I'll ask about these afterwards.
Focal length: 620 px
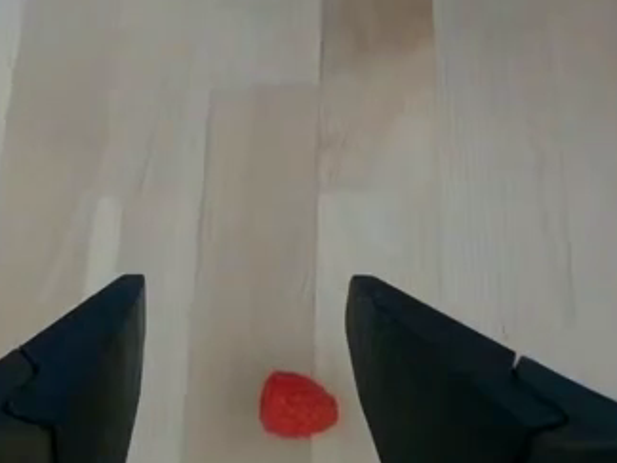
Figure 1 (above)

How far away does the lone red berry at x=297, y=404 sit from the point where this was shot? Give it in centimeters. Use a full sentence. The lone red berry at x=297, y=404 appears at a camera distance of 22.0 centimeters.
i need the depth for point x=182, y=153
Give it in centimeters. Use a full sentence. Point x=182, y=153 lies at roughly 25.6 centimeters from the camera.
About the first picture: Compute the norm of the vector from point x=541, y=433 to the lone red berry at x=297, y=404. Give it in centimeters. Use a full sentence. The distance from point x=541, y=433 to the lone red berry at x=297, y=404 is 16.3 centimeters.
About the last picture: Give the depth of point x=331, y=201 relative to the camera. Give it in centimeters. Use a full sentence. Point x=331, y=201 lies at roughly 25.3 centimeters from the camera.
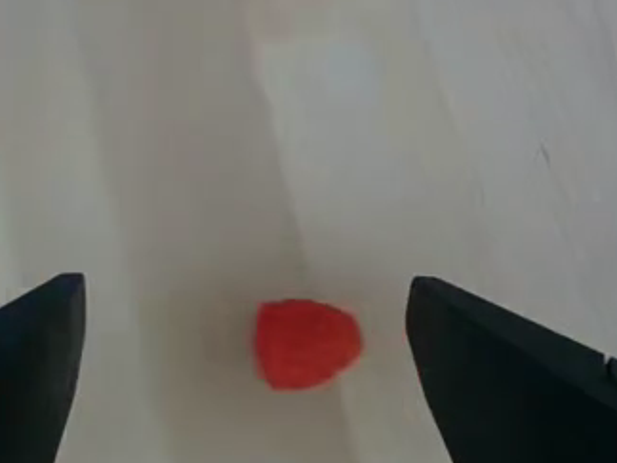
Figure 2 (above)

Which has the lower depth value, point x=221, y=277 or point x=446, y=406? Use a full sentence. Of point x=221, y=277 and point x=446, y=406, the shallower in depth is point x=446, y=406.
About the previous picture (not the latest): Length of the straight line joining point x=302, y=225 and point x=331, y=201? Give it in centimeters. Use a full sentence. The distance from point x=302, y=225 to point x=331, y=201 is 1.6 centimeters.
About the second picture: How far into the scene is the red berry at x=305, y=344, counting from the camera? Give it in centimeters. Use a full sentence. The red berry at x=305, y=344 is at a depth of 15.8 centimeters.
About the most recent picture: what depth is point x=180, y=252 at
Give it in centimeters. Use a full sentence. From where the picture was taken, point x=180, y=252 is about 17.2 centimeters away.
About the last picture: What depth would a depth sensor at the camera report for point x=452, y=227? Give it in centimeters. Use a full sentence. Seen from the camera, point x=452, y=227 lies at a depth of 17.6 centimeters.
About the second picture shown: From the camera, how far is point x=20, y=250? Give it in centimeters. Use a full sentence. The camera is separated from point x=20, y=250 by 17.0 centimeters.
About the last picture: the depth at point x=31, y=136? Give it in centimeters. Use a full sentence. In camera coordinates, point x=31, y=136 has a depth of 17.2 centimeters.
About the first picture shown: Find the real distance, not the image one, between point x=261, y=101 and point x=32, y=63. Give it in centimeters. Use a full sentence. A straight line from point x=261, y=101 to point x=32, y=63 would be 10.8 centimeters long.
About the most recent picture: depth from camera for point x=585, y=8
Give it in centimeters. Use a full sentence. Along the camera's viewing axis, point x=585, y=8 is 18.3 centimeters out.
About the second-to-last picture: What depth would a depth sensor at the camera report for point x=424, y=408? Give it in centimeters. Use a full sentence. Point x=424, y=408 has a depth from the camera of 8.3 centimeters.
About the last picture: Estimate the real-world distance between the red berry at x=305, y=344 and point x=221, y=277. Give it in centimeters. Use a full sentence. The vector from the red berry at x=305, y=344 to point x=221, y=277 has a length of 3.1 centimeters.
